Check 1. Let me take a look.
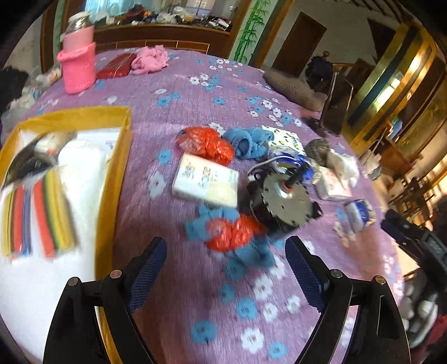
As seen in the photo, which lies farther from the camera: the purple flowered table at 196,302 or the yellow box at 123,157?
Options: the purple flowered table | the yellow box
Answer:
the yellow box
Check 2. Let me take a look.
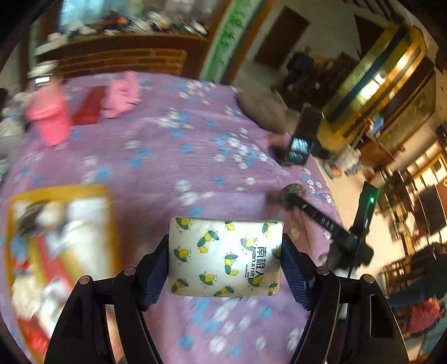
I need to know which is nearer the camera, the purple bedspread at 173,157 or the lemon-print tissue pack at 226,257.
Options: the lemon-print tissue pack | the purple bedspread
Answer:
the lemon-print tissue pack
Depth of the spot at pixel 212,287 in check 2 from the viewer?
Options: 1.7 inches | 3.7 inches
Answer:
3.7 inches
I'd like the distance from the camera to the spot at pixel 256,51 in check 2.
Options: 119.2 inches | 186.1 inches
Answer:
119.2 inches
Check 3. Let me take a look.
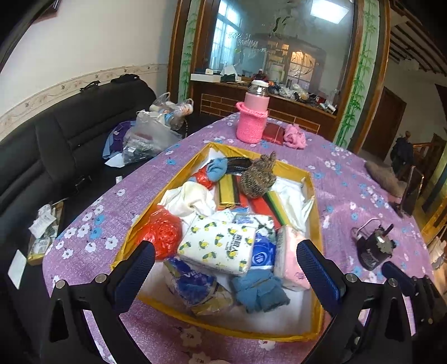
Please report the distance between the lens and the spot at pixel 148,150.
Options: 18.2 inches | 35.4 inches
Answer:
35.4 inches
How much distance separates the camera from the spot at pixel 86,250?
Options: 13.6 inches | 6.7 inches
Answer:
6.7 inches
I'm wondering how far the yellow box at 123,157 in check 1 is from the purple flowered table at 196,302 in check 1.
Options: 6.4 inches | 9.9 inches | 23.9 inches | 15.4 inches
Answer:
6.4 inches
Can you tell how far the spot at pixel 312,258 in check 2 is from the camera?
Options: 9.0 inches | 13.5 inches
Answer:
13.5 inches
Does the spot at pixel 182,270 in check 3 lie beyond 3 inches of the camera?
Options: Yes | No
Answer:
Yes
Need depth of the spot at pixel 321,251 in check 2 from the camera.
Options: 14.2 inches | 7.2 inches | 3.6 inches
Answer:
14.2 inches
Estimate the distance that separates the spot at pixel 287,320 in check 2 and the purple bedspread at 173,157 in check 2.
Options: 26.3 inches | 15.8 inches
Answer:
15.8 inches
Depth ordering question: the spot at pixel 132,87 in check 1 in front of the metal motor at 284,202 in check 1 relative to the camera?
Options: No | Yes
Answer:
No
